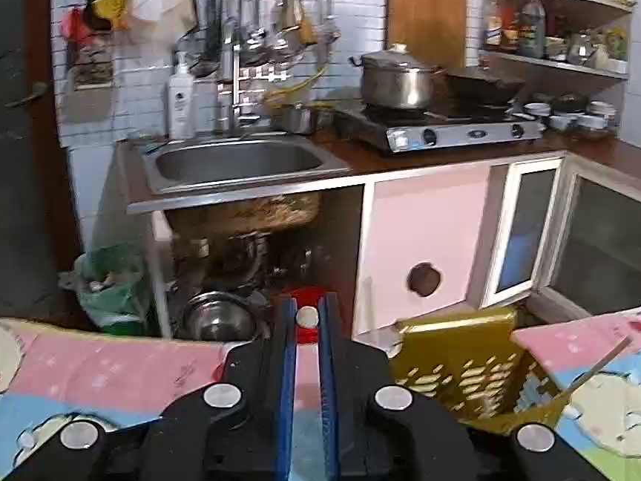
The pot located at (394, 79) measures 0.250 metres across.
From the viewpoint of this photo, the cartoon-print cloth located at (633, 442) is 0.348 metres away.
